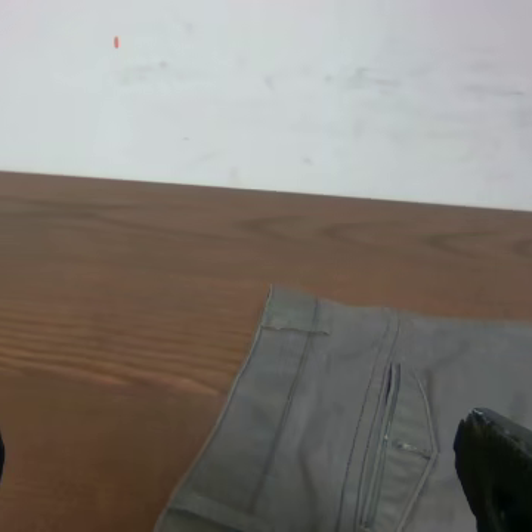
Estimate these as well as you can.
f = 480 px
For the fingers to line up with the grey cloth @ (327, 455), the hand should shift 6 centimetres to the right.
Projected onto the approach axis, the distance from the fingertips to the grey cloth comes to 14 centimetres.
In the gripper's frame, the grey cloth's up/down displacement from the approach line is 16 centimetres down.
